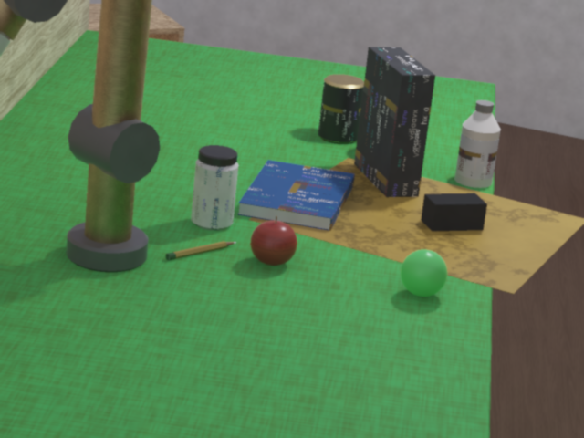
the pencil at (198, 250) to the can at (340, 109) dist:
61 centimetres
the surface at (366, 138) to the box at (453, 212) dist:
27 centimetres
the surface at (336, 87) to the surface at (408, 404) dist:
99 centimetres
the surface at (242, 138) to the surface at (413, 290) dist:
69 centimetres
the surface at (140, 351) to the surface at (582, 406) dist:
208 centimetres
